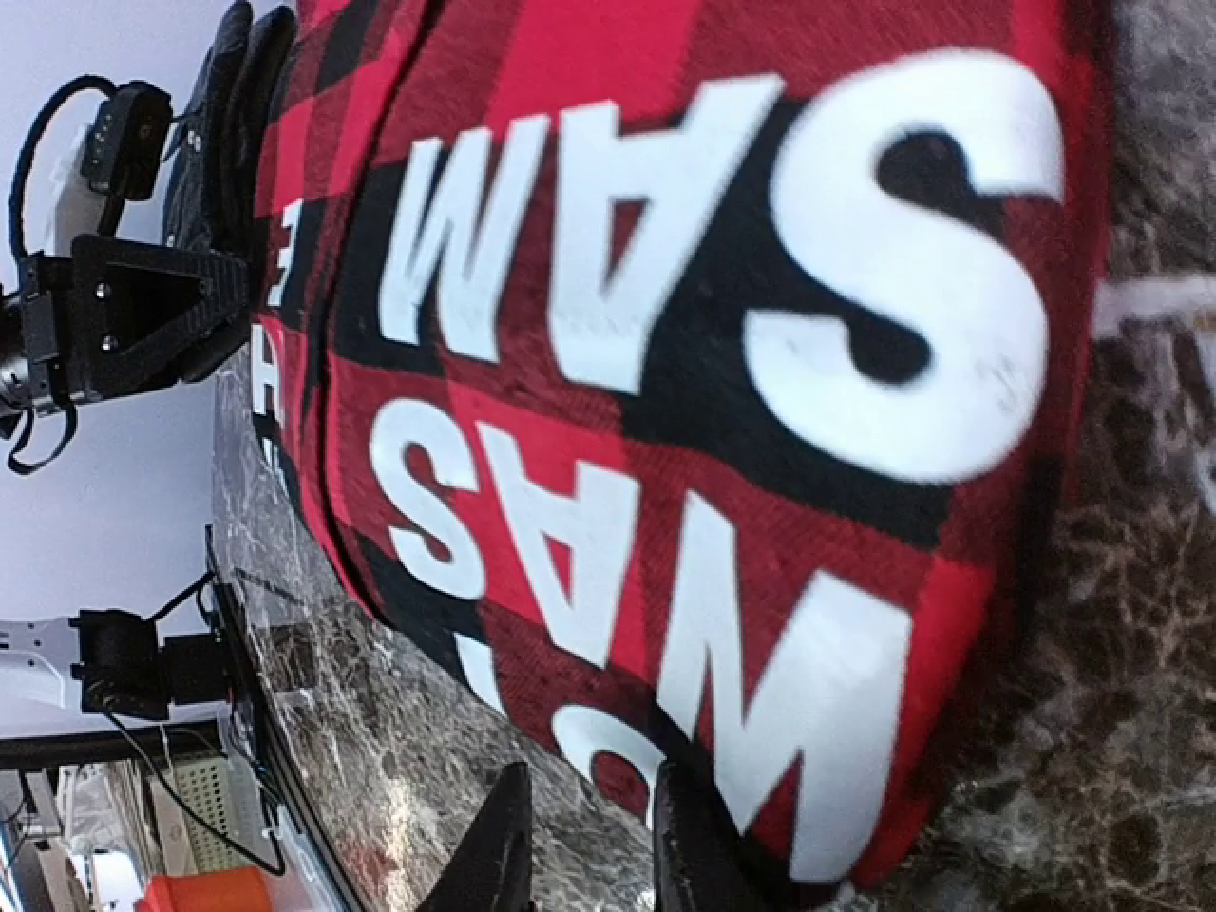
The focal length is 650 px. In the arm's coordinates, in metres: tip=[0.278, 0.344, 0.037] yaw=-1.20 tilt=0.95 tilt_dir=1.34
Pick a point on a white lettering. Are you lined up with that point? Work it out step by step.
White lettering: pixel (825, 702)
Spot straight below the gripper: (634, 770)
Error right in the picture ~ 0.042 m
Error up in the picture ~ 0.026 m
Picture right, in the arm's axes = (cos(yaw), sin(yaw)) = (cos(-1.20), sin(-1.20)) = (0.362, -0.932)
Picture up, in the arm's axes = (-sin(yaw), cos(yaw)) = (0.932, 0.362)
Move = error right * picture right + error up * picture up = 0.042 * (0.362, -0.932) + 0.026 * (0.932, 0.362) = (0.039, -0.030) m
Target = tip + move = (0.278, 0.344) + (0.039, -0.030) = (0.317, 0.314) m
Length of the move = sqrt(0.039**2 + (-0.030)**2) = 0.049 m
Lined up (within 0.02 m)? 0.049 >= 0.02, so no
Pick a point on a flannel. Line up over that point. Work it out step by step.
Flannel: pixel (597, 369)
Spot straight below the gripper: (634, 770)
Error right in the picture ~ 0.017 m (measured in the arm's xy plane; from this camera angle, the point appears left of the landing spot)
Error up in the picture ~ 0.062 m
Picture right, in the arm's axes = (cos(yaw), sin(yaw)) = (cos(-1.20), sin(-1.20)) = (0.362, -0.932)
Picture up, in the arm's axes = (-sin(yaw), cos(yaw)) = (0.932, 0.362)
Move = error right * picture right + error up * picture up = 0.017 * (0.362, -0.932) + 0.062 * (0.932, 0.362) = (0.064, 0.007) m
Target = tip + move = (0.278, 0.344) + (0.064, 0.007) = (0.342, 0.351) m
Length of the move = sqrt(0.064**2 + 0.007**2) = 0.064 m
Lined up already (within 0.02 m)? 0.064 >= 0.02, so no
